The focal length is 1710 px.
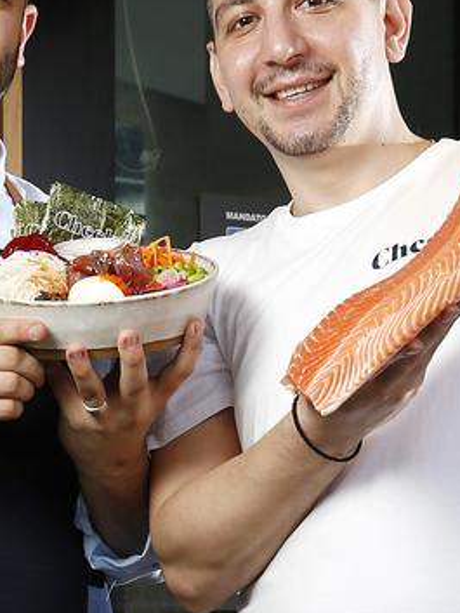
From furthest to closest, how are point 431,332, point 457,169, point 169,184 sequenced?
point 169,184
point 457,169
point 431,332

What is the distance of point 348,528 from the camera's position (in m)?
1.53

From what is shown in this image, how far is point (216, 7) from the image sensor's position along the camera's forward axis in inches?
69.6

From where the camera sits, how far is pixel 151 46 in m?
3.33

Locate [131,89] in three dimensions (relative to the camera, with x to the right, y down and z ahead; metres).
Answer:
(-0.19, -0.42, 3.30)

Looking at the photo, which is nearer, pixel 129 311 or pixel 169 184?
pixel 129 311

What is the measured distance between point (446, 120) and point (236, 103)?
2.09 m

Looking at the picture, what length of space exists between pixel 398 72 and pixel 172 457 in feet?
7.34

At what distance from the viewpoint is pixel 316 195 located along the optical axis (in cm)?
172

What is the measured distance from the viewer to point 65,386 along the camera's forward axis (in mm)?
1583

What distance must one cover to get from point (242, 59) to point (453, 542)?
1.75ft

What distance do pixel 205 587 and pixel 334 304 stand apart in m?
0.29

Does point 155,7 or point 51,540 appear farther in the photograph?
point 155,7

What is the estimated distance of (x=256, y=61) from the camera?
1702 millimetres

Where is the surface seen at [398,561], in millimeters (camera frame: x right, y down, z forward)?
(146, 222, 1503)

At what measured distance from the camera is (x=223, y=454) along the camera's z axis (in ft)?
5.40

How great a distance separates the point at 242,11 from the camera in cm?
174

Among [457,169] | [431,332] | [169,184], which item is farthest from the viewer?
[169,184]

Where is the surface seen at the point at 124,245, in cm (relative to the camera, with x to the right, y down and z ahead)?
(-10, -6, 161)

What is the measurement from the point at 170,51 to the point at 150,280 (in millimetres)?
1894

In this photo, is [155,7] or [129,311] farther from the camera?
[155,7]

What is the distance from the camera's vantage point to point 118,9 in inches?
129

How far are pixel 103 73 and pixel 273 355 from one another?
4.76 ft
